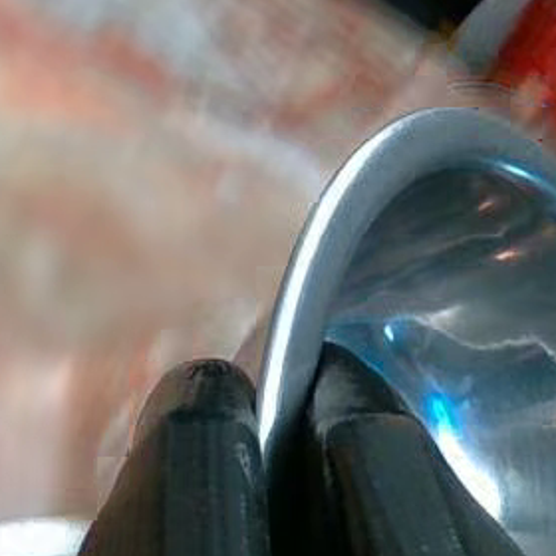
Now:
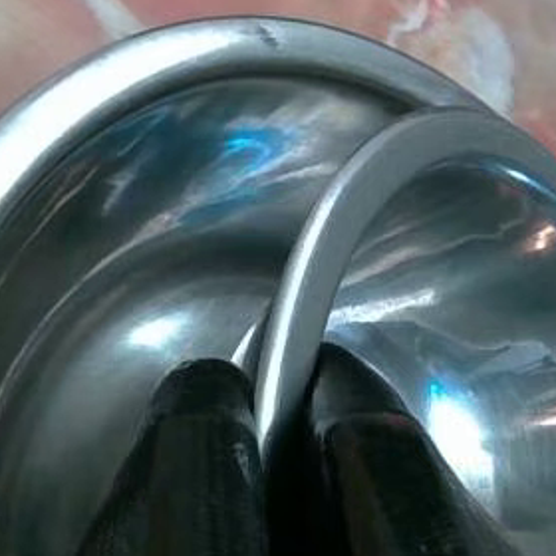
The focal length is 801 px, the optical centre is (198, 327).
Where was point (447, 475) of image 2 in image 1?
on the gripper
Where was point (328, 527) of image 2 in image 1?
on the gripper
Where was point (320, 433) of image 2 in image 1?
on the gripper
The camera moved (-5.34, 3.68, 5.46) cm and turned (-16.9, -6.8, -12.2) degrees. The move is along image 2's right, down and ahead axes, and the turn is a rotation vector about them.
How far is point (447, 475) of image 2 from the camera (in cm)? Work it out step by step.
Match in image 1: it moves with the camera, so can't triangulate
Depth by eye ≈ 7.0 cm
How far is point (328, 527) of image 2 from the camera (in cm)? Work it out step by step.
Match in image 1: it moves with the camera, so can't triangulate
Depth by eye ≈ 7.0 cm
